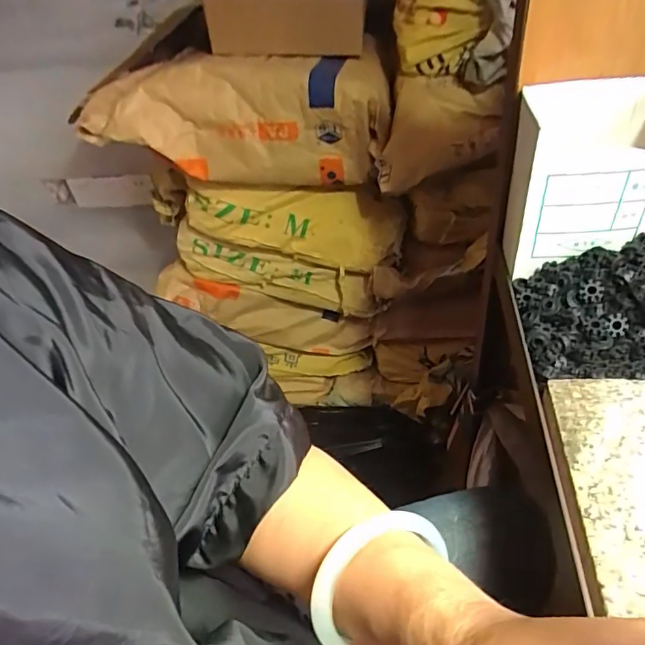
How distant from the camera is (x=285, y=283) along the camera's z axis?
1.192 meters

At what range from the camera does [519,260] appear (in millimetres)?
484

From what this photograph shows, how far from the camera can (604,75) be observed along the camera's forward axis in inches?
17.62

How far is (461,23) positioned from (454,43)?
0.029 m

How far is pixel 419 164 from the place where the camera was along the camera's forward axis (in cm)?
89.5

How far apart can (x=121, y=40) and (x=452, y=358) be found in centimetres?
117.0

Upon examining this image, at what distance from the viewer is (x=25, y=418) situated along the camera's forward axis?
0.157 m

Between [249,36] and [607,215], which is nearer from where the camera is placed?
[607,215]

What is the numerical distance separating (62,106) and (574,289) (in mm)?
1610

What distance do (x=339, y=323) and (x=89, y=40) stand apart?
3.173 ft

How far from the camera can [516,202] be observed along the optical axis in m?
0.482

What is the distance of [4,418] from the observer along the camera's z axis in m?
0.153

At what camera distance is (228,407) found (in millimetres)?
272

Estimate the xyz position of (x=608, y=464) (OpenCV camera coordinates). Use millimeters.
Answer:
(190, 95, 307)

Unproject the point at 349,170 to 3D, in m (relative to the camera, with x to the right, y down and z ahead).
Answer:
(0.056, -0.270, 0.980)

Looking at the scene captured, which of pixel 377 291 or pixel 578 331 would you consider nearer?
pixel 578 331

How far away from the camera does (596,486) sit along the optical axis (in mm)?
296

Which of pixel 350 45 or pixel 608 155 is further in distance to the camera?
pixel 350 45

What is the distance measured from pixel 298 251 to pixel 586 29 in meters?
0.751

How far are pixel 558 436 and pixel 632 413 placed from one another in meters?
0.056

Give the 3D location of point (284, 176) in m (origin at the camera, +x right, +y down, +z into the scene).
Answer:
(-0.066, -0.266, 1.015)

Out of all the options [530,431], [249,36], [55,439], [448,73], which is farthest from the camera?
[249,36]

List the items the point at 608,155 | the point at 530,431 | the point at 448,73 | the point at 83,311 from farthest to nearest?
1. the point at 448,73
2. the point at 530,431
3. the point at 608,155
4. the point at 83,311
